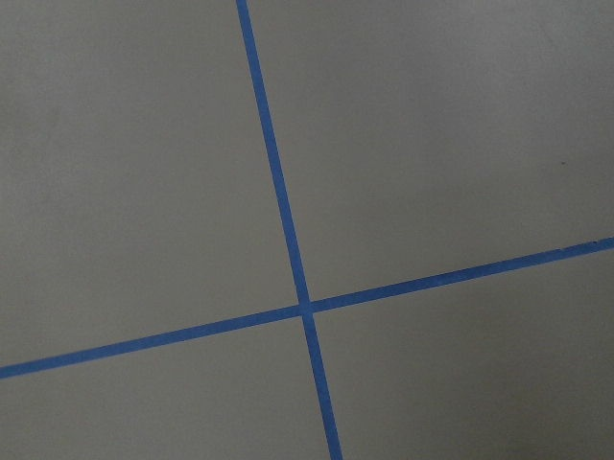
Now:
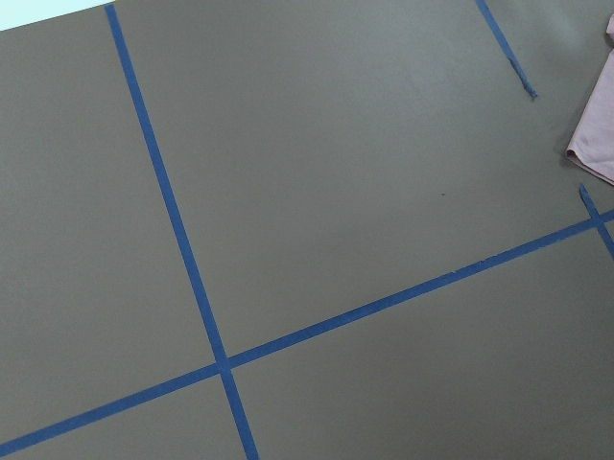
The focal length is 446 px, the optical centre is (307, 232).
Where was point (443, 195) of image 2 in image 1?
[563, 163]
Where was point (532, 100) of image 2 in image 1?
out of view
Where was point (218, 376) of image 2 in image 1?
[299, 317]
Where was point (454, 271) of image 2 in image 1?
[561, 248]
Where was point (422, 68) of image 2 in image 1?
[561, 17]
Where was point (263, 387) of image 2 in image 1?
[342, 336]
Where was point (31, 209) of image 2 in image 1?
[132, 126]
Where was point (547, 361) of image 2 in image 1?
out of view
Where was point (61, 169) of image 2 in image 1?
[164, 88]
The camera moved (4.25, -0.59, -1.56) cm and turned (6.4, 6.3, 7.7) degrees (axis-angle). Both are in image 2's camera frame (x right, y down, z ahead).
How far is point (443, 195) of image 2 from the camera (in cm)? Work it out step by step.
Same point in image 1: (563, 163)
Lens distortion: small
Corrected for the turn = (563, 163) rotated by (-6.4, -6.3, -7.7) degrees = (491, 187)
Disparity in x = 491 − 443 = 48 px
Pixels from centre = 491 − 307 = 184 px
Depth = (focal length × move right − pixels from centre × move ahead) / disparity = (446 × 4.25 − 184 × (-1.56)) / 48 = (1895.5 − (-287.04)) / 48 = 2182.54 / 48 = 45.5 cm
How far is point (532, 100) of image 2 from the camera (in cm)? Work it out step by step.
Same point in image 1: out of view, so can't triangulate
Estimated depth ≈ 49.1 cm
